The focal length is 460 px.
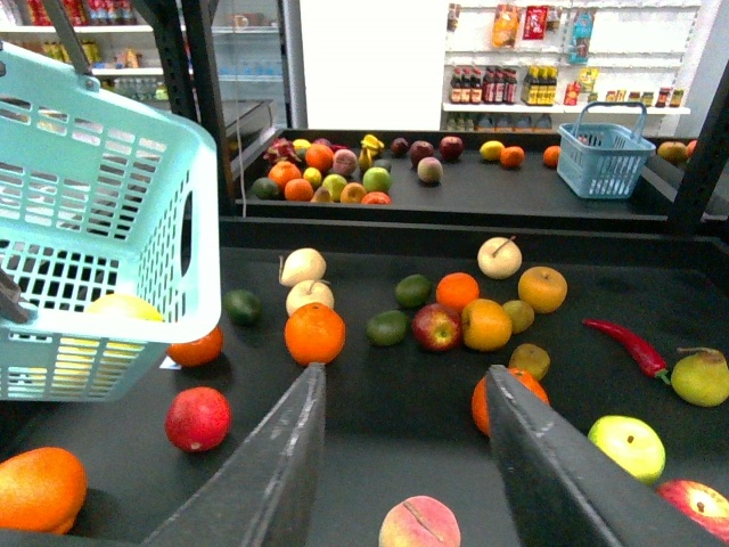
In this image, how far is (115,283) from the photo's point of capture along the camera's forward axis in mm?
559

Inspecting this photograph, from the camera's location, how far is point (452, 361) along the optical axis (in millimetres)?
747

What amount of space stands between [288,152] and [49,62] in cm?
130.4

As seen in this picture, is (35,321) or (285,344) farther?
(285,344)

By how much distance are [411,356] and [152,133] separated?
0.50 metres

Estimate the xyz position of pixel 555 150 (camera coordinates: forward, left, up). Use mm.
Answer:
(1768, -748, 502)

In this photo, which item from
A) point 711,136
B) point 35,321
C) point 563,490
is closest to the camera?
point 563,490

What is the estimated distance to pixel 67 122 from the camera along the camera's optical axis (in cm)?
45.2

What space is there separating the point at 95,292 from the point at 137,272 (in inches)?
2.05

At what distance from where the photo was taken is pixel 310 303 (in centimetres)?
74.4

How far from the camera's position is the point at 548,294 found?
0.83 metres

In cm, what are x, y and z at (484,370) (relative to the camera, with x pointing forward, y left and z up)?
(72.7, -19.3, -14.7)

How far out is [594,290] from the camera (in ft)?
3.00

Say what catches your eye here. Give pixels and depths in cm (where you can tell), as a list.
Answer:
- pear [701, 377]: 62.5 cm
- red apple [435, 326]: 74.0 cm
- mesh [203, 274]
- red chili [625, 343]: 76.0 cm
- small blue basket [606, 154]: 138.9 cm

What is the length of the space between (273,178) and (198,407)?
1006 millimetres

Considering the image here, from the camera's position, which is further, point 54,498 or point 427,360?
point 427,360

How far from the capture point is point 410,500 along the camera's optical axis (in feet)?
1.59

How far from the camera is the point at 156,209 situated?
0.54m
